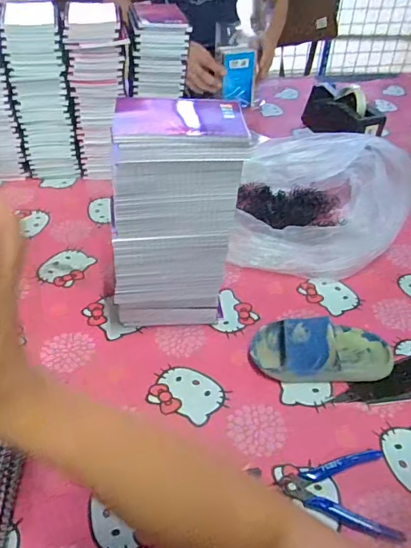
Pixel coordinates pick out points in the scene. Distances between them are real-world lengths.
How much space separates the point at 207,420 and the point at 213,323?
0.144 meters

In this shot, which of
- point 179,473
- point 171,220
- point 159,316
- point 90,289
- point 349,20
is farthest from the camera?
point 349,20

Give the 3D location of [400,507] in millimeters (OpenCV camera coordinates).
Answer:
(198, 237, 466)

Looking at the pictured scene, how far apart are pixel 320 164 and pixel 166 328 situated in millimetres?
418

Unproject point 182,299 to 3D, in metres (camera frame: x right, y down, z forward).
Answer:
(-0.030, 0.032, 0.578)

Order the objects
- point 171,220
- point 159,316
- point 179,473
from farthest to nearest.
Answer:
point 159,316 > point 171,220 > point 179,473

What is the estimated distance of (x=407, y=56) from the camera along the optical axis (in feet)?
6.811

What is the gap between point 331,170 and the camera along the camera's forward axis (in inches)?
31.45

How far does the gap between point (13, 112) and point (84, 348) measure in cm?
45.5

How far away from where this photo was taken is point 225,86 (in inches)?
43.35

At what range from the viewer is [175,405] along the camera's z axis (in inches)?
21.06

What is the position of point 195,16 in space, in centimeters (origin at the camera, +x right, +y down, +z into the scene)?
(-2.8, -71.4, 124.6)

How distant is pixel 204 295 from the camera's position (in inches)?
22.92

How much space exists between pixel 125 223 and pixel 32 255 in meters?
0.303

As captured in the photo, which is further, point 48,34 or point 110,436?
point 48,34

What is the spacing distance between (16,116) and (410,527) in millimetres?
816

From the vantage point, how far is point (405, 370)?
0.589 meters

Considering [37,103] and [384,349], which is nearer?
[384,349]

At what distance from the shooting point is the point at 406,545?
0.437 metres

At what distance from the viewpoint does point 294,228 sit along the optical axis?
2.354 ft

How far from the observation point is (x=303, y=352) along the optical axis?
56.1 cm

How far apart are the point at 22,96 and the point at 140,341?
1.586 feet

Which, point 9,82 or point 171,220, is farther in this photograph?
point 9,82
